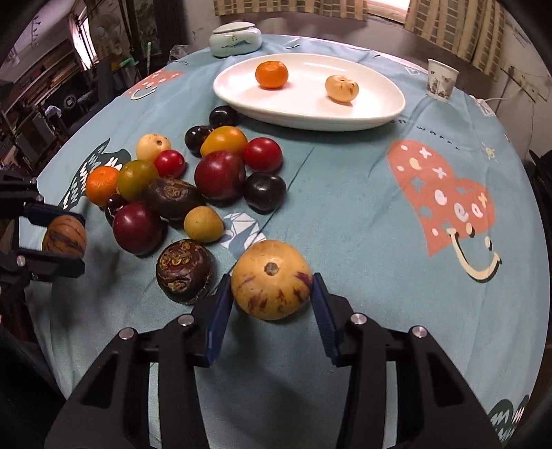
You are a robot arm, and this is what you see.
Operator: Quick one: the spot at pixel column 156, row 168 nearer the lens than the spot at pixel column 152, row 320? Yes or no?
Robot: No
Operator: I need to know if the spot at pixel column 255, row 237 is closer than 10 in to the camera. Yes or no?
Robot: Yes
Operator: For the spot at pixel column 118, row 134 and the spot at pixel column 105, row 242, whose distance to the camera is larger? Answer in a sentence.
Robot: The spot at pixel column 118, row 134 is the more distant one.
Operator: How far off is the spot at pixel column 194, row 331 from whoever took this picture? Roughly is fine. Answer in a sentence.
Robot: Its depth is about 3 in.
Operator: Depth of the spot at pixel column 193, row 215 from the viewer? Roughly is fine. Answer in a sentence.
Robot: I'd say 5 in.
Operator: Find the distance between the spot at pixel column 156, row 168 and the spot at pixel column 118, row 134. Roughly is fine. Tell me briefly.
Robot: ~7 in
